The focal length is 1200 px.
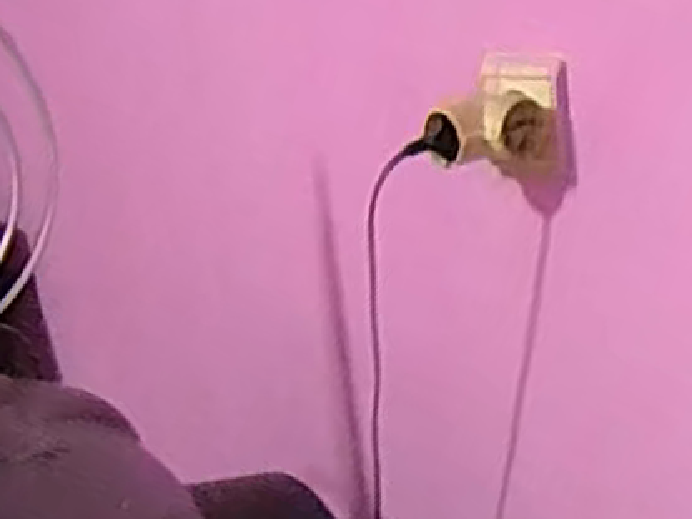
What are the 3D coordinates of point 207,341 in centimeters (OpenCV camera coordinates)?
(-18.0, 10.6, 154.2)

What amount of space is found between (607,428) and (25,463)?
471 mm

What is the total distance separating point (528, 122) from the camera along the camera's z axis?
862 millimetres

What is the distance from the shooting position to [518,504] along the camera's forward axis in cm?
103.3

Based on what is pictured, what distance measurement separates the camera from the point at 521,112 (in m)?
0.86

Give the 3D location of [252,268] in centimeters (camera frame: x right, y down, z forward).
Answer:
(-11.7, 1.1, 148.0)

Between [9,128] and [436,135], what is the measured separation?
33.7 cm

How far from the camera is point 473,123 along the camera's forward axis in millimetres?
845

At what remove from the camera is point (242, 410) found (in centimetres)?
154.1

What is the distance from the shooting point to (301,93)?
144.6 cm

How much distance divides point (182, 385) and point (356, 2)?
21.03 inches

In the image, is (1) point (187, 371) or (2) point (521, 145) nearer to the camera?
(2) point (521, 145)

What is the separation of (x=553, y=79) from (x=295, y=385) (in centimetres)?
75.9

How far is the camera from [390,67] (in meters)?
1.41

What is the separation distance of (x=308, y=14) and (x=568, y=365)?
1.981ft

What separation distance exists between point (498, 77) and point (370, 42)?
1.865ft

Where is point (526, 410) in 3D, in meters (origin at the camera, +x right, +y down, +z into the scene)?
(0.142, 0.121, 0.984)

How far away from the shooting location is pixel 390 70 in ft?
4.62

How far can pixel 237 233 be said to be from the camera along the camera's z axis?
150.9 centimetres
